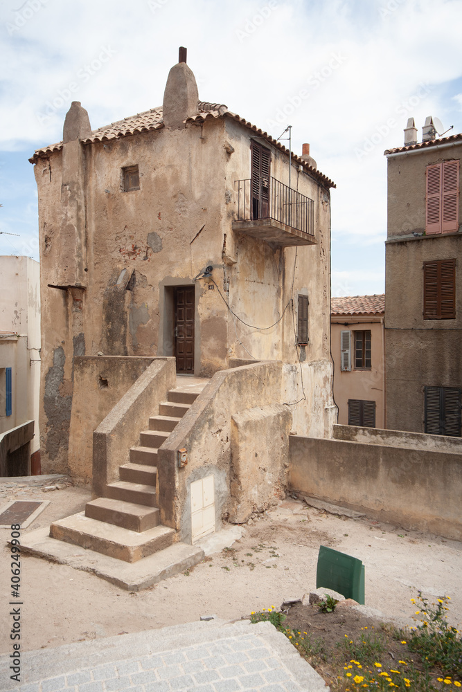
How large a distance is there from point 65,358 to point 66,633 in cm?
876

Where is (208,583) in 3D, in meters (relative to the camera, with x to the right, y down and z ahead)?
(-0.28, 2.99, 6.25)

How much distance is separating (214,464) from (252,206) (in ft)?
20.8

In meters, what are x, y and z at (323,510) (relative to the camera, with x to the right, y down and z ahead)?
(1.72, 3.07, 9.28)

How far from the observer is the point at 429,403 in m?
16.3

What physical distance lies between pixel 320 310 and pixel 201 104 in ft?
23.4

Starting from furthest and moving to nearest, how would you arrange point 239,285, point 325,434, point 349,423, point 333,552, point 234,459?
point 349,423, point 325,434, point 239,285, point 234,459, point 333,552

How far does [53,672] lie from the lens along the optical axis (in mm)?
3822

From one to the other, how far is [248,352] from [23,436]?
1388 centimetres

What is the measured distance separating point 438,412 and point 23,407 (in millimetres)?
16953

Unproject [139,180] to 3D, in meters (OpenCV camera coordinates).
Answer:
(-2.17, -3.93, 11.77)

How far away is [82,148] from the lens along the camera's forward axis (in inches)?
489

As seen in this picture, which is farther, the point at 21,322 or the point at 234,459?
the point at 21,322

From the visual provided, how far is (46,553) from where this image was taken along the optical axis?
6594mm

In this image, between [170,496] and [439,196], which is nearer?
[170,496]

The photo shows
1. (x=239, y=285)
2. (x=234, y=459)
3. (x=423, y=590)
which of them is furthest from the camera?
(x=239, y=285)

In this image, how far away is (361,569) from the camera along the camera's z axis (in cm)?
539

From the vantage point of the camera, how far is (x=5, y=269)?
23359mm

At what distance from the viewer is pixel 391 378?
16938mm

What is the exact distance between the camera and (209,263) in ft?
35.1

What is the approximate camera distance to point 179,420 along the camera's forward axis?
7.86m

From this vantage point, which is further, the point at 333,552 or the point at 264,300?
the point at 264,300

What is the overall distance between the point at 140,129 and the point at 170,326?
4.60m
